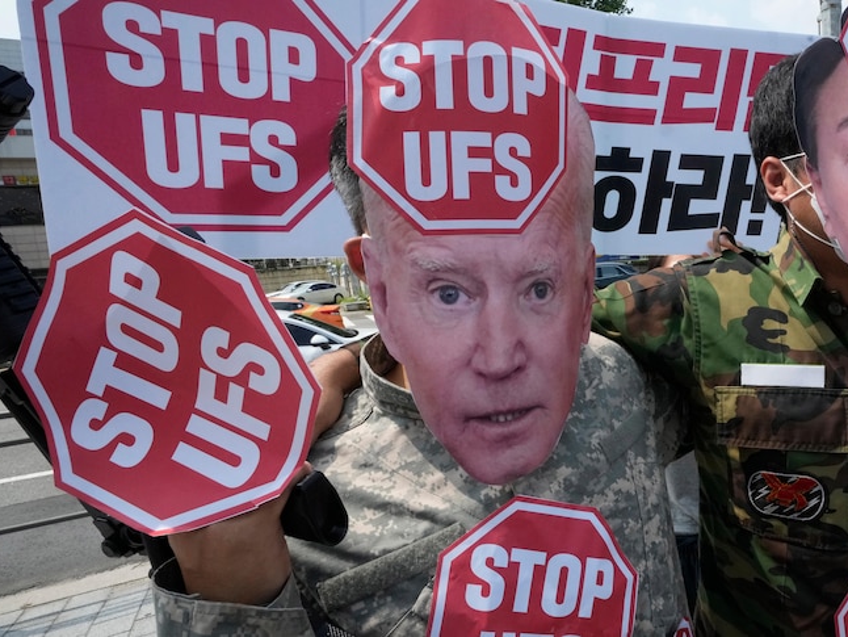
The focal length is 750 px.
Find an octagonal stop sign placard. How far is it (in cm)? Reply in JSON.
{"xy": [164, 380], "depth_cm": 58.5}
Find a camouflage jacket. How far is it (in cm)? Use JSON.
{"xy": [449, 505], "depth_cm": 74.6}
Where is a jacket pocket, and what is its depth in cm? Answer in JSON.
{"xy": [794, 465], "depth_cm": 96.0}
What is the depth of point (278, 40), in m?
1.13
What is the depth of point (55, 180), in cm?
99.0
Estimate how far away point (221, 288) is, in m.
0.60
